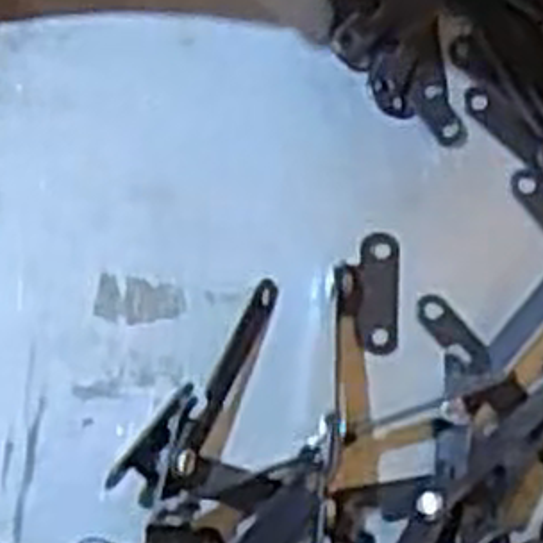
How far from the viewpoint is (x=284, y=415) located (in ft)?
1.047

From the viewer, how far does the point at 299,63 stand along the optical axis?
33.6 cm

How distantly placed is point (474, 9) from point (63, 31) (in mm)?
106

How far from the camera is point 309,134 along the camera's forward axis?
1.090ft

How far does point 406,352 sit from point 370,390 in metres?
0.013

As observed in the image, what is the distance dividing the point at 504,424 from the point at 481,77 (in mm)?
88

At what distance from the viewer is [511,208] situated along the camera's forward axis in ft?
1.112

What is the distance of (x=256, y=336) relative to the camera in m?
0.318

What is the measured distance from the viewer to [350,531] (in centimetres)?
31.4

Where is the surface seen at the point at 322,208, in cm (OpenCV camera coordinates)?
(1.2, -1.6, 32.8)

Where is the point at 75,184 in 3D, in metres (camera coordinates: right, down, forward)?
(-0.047, -0.021, 0.315)

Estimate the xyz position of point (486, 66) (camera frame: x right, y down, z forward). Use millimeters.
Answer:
(55, -53, 344)

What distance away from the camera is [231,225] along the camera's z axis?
1.059 ft

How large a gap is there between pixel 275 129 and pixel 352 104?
2.1cm

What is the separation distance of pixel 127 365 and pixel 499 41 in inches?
4.95

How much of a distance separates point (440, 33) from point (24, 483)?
0.505ft

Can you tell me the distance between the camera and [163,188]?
1.051ft

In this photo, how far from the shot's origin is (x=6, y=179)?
12.29 inches
